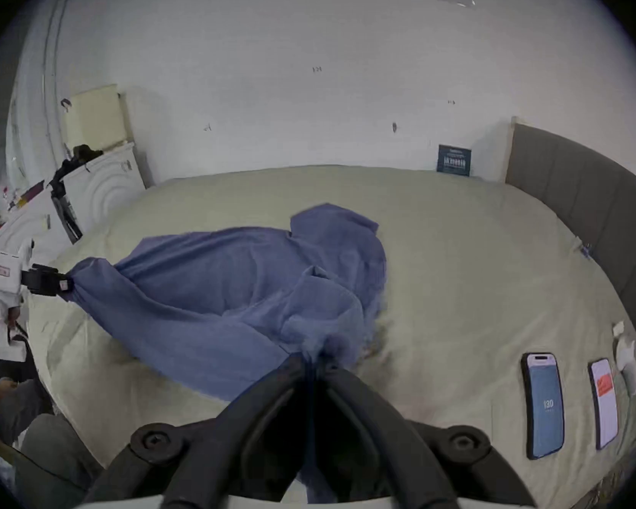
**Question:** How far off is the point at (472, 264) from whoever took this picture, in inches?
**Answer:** About 13.3 inches

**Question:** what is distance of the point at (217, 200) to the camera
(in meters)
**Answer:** About 0.682 meters

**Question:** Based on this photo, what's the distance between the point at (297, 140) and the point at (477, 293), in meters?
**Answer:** About 0.992 meters

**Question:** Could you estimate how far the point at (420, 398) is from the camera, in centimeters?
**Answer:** About 18.3 centimeters

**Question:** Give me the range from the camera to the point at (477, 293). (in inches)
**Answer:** About 11.2 inches

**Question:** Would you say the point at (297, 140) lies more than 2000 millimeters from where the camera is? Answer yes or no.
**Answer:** No

